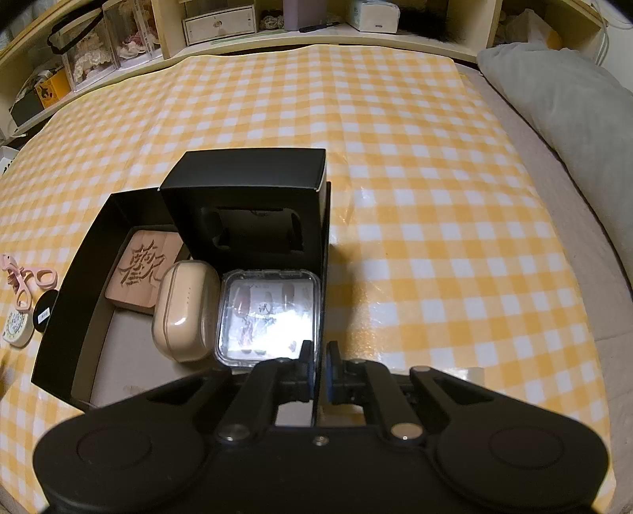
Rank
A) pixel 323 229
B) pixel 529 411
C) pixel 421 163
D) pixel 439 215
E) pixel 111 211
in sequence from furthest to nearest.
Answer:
1. pixel 421 163
2. pixel 439 215
3. pixel 111 211
4. pixel 323 229
5. pixel 529 411

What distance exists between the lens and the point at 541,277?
0.227m

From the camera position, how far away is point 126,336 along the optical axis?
203mm

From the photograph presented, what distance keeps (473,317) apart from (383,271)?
3.26 inches

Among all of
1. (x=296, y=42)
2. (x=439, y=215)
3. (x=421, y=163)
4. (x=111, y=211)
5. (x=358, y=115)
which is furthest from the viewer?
(x=296, y=42)

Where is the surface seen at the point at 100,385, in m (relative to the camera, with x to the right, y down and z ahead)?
(-0.184, 0.093, 0.179)

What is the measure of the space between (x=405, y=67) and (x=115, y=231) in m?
0.501

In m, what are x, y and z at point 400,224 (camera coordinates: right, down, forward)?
(0.069, -0.044, 0.256)

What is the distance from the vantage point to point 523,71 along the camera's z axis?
333 mm

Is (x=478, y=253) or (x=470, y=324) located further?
(x=478, y=253)

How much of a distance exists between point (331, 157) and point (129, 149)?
29.0 centimetres

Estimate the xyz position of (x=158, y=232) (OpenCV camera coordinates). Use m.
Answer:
(-0.149, -0.037, 0.235)

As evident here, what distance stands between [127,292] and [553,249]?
410 millimetres

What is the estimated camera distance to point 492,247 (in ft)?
0.800

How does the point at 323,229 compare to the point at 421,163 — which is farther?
the point at 421,163

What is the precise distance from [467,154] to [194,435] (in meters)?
0.378

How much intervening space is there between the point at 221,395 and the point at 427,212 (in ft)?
0.811

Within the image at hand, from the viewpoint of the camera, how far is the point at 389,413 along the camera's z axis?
61mm

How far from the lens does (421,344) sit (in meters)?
0.200

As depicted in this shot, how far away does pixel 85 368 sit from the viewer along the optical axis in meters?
0.170

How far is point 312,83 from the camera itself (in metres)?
0.378

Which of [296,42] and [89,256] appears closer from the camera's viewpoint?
[89,256]

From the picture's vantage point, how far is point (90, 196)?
287mm
